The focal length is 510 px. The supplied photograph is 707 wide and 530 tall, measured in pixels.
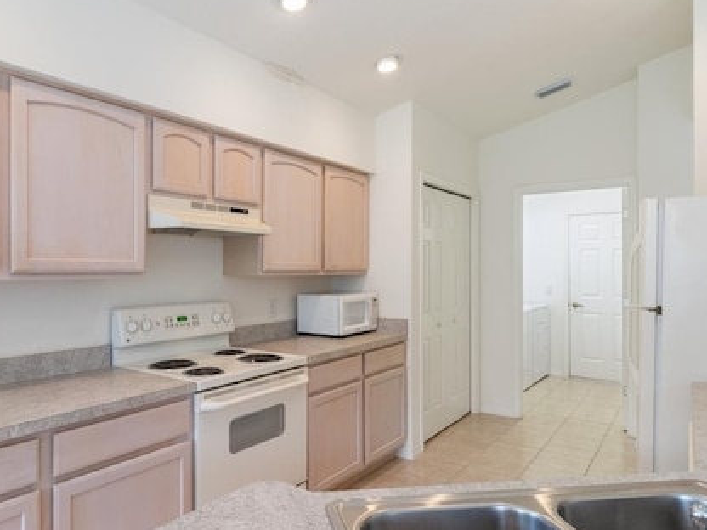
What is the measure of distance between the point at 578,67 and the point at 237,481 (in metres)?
3.45

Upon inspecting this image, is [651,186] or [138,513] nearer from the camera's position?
[138,513]

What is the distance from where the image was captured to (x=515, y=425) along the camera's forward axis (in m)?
4.43

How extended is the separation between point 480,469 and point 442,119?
8.53 feet

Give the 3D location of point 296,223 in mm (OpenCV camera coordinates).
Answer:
(-348, -240, 3004)

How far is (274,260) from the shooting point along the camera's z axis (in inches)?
112

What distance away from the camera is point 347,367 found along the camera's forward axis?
296cm

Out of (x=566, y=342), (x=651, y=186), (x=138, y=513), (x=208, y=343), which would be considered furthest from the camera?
(x=566, y=342)

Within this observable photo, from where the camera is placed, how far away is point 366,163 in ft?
11.9

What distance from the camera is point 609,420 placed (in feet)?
15.2

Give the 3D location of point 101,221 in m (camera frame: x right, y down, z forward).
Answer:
(-1.01, -0.17, 1.94)

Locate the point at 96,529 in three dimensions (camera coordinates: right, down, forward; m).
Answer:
(-0.88, 0.90, 1.60)

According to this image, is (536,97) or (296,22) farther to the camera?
(536,97)

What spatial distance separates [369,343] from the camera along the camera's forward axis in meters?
3.15

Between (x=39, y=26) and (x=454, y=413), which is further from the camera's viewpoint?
(x=454, y=413)

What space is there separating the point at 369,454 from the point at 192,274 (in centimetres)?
156

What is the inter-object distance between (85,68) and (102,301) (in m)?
0.99

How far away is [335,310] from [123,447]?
68.7 inches

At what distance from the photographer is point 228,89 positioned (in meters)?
2.53

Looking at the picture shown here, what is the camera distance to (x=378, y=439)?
326 cm

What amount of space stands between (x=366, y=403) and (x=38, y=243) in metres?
2.07

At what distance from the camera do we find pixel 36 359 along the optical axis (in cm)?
194

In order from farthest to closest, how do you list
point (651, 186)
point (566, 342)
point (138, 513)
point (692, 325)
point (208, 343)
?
1. point (566, 342)
2. point (651, 186)
3. point (208, 343)
4. point (692, 325)
5. point (138, 513)
